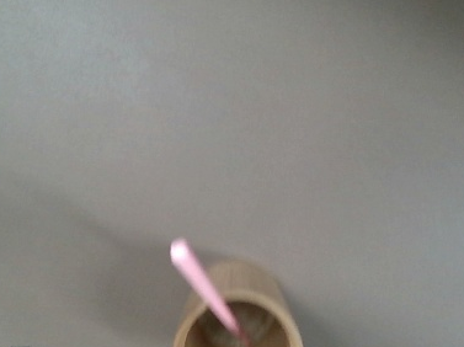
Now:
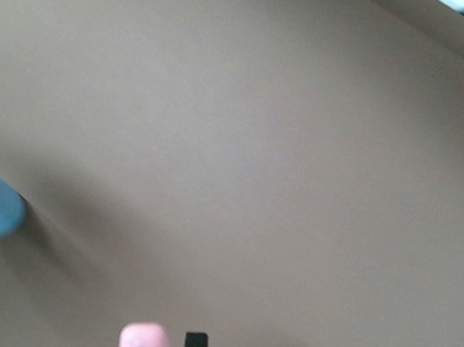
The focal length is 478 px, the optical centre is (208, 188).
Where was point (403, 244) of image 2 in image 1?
[224, 93]
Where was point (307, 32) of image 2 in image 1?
out of view
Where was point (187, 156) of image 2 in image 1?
out of view
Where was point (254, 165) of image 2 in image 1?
[34, 37]
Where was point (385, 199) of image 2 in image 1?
[195, 45]
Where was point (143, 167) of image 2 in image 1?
out of view
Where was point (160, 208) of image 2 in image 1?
out of view
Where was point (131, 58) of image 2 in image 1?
out of view
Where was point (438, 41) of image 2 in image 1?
out of view
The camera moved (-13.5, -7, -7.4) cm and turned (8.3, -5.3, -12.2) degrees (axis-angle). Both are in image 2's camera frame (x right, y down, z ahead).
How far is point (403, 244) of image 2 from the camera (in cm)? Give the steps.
Same point in image 1: (224, 93)
Lens distortion: small
Without the rotation = (224, 93) rotated by (-8.3, 5.3, 12.2) degrees = (280, 173)
Shift in x = 280 − 403 = -123 px
Pixels from centre = 280 − 208 = 72 px
Depth = (focal length × move right − pixels from centre × move ahead) ÷ shift = (478 × (-13.5) − 72 × (-7.4)) ÷ (-123) = (-6453 − (-532.8)) ÷ (-123) = -5920.2 ÷ (-123) = 48.1 cm
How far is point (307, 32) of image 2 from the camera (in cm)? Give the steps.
Same point in image 1: out of view, so can't triangulate
Depth ≈ 52.0 cm
